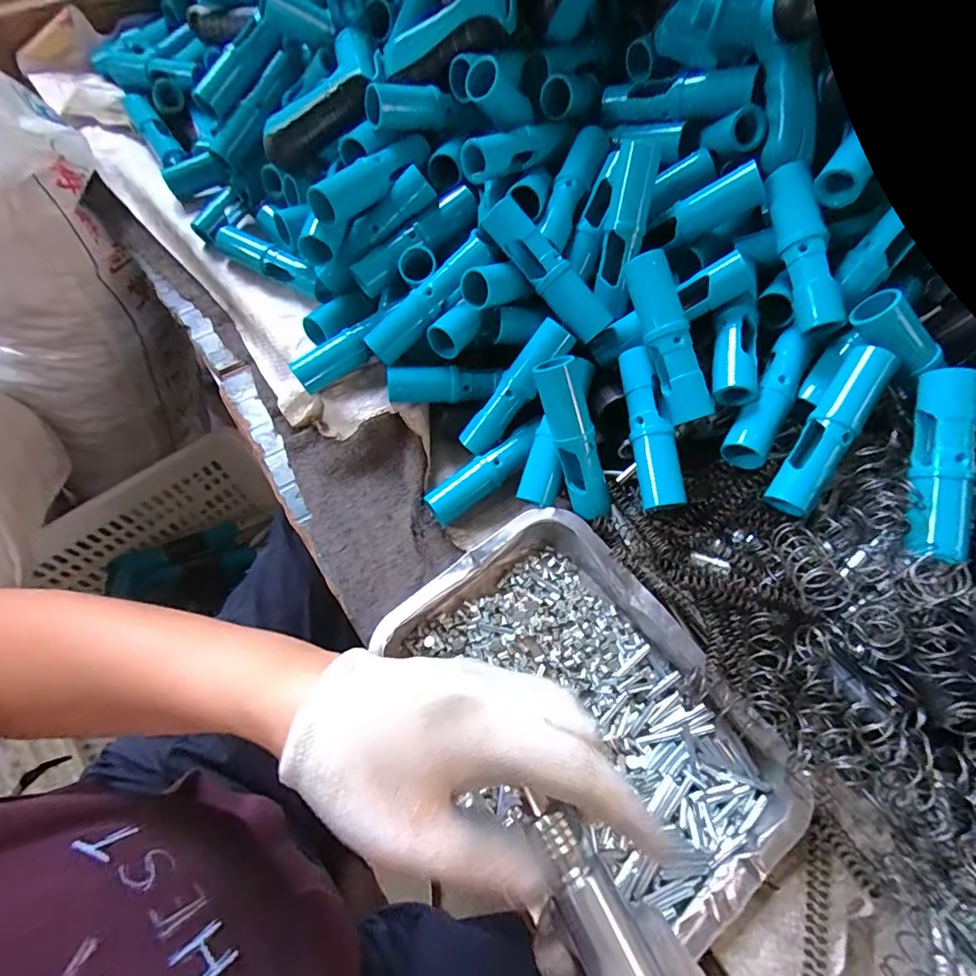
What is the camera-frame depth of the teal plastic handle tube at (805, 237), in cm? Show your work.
Edge pixels: (786, 163), (824, 331)
True size parallel to the image plane ~ 12.2 cm
Size in pixels = sqrt((824 - 786)**2 + (331 - 163)**2) = 172 px
Focal length ~ 500 px
Distance from the camera = focal length * true size / size in pixels = 500 * 12.2 / 172 = 35.5 cm
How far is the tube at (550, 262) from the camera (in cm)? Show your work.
Edge pixels: (493, 206), (599, 333)
True size parallel to the image plane ~ 12.7 cm
Size in pixels = sqrt((599 - 493)**2 + (333 - 206)**2) = 165 px
Distance from the camera = focal length * true size / size in pixels = 500 * 12.7 / 165 = 38.5 cm
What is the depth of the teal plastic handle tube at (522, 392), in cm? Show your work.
Edge pixels: (563, 328), (468, 450)
True size parallel to the image plane ~ 12.6 cm
Size in pixels = sqrt((563 - 468)**2 + (450 - 328)**2) = 155 px
Distance from the camera = focal length * true size / size in pixels = 500 * 12.6 / 155 = 40.6 cm
